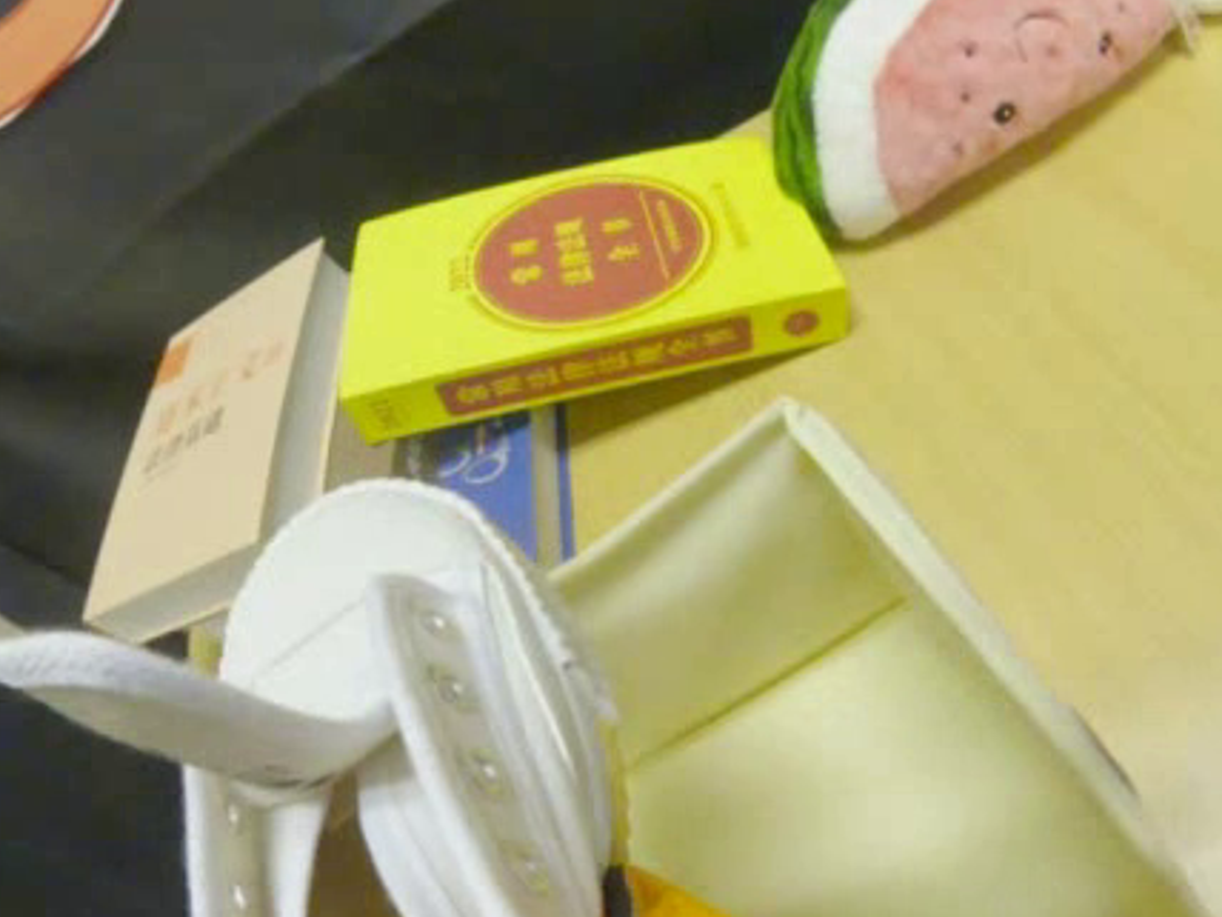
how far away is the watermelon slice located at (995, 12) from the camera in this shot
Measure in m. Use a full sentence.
The distance between the lens and the watermelon slice located at (995, 12) is 0.407 m.

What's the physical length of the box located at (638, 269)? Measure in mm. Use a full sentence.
Along its longest axis, the box located at (638, 269) measures 266 mm.

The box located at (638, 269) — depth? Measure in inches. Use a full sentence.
In this image, the depth of the box located at (638, 269) is roughly 18.8 in.

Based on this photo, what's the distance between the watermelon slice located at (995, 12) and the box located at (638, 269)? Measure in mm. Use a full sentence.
The real-world distance between the watermelon slice located at (995, 12) and the box located at (638, 269) is approximately 260 mm.

